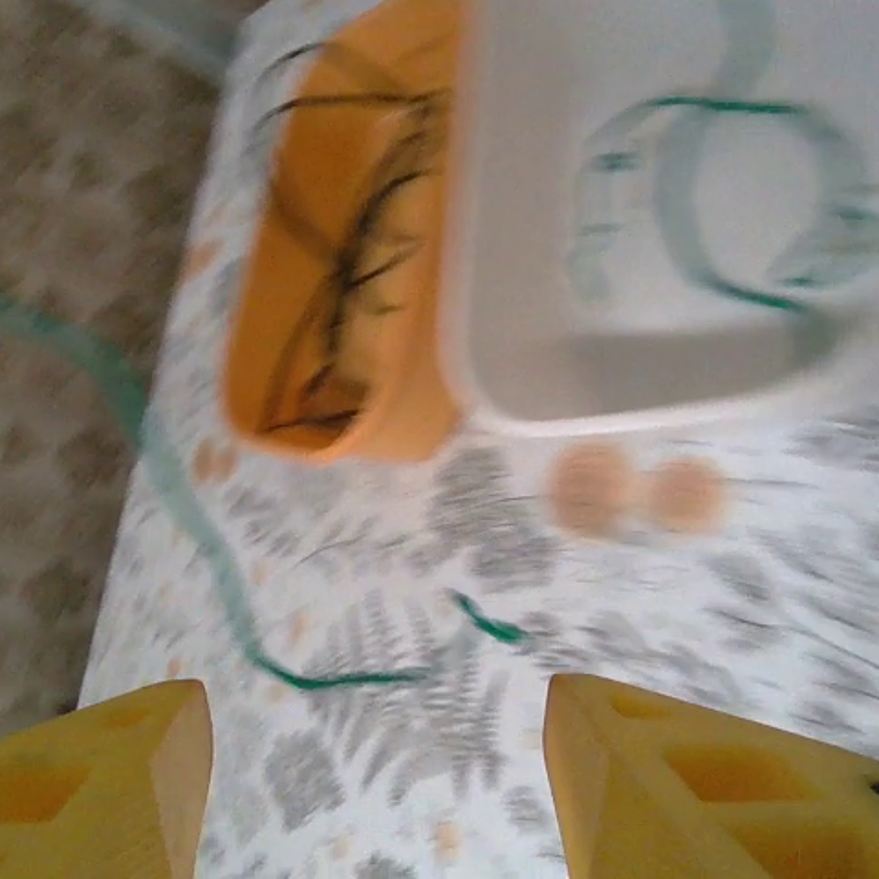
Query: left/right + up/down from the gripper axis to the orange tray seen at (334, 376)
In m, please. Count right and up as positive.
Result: [-0.021, -0.082]
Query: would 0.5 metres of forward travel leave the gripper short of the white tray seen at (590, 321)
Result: Nope.
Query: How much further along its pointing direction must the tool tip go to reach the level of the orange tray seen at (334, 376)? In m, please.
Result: 0.352
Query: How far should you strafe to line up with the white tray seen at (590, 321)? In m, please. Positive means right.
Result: 0.096
